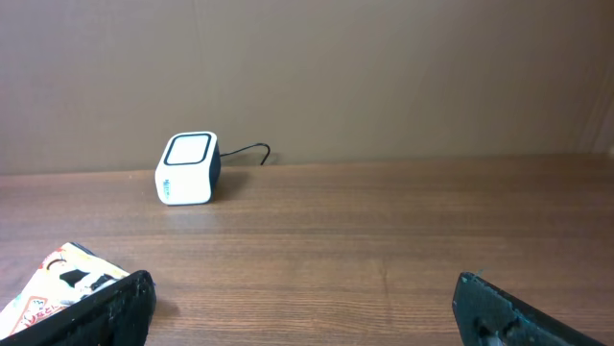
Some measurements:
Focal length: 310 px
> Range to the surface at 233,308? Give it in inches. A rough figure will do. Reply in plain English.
In camera coordinates, the surface at 233,308 has a depth of 13 in.
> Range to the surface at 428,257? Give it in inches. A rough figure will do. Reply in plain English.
In camera coordinates, the surface at 428,257 has a depth of 15 in.
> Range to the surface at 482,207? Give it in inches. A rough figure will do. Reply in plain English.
In camera coordinates, the surface at 482,207 has a depth of 18 in.
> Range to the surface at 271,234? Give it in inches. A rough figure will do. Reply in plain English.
In camera coordinates, the surface at 271,234 has a depth of 17 in.
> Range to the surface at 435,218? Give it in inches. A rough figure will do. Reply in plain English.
In camera coordinates, the surface at 435,218 has a depth of 17 in.
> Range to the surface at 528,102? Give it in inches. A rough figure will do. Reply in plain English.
In camera coordinates, the surface at 528,102 has a depth of 22 in.
